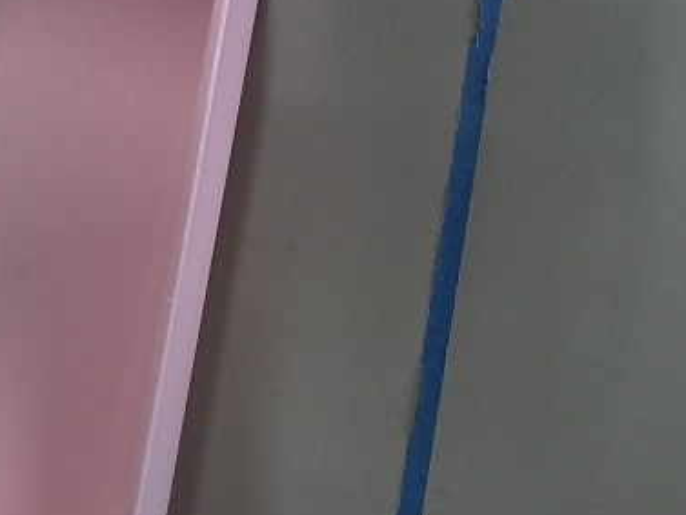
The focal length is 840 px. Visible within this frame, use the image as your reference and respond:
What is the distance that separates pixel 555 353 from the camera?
1.108 ft

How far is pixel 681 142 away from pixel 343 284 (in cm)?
14.6

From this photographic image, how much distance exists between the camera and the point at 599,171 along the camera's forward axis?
0.33 m

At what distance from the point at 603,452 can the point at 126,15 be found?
0.26 meters

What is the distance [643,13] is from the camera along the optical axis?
0.33 metres

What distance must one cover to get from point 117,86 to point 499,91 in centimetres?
15.2

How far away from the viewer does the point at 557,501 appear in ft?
1.12

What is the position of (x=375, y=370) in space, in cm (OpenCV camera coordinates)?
(1.3, 4.5, 34.0)

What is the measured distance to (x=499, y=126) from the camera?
33.1 cm

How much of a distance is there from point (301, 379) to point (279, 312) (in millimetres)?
28

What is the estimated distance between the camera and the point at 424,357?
33.9cm

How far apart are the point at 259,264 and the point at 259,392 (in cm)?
5.1

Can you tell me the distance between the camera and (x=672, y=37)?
1.072ft

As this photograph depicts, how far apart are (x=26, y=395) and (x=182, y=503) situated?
0.248 feet

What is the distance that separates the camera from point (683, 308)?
335 millimetres

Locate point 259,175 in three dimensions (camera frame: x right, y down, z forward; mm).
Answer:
(-33, -33, 335)

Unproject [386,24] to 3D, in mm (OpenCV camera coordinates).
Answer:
(17, -93, 329)

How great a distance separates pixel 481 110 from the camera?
33.1 cm
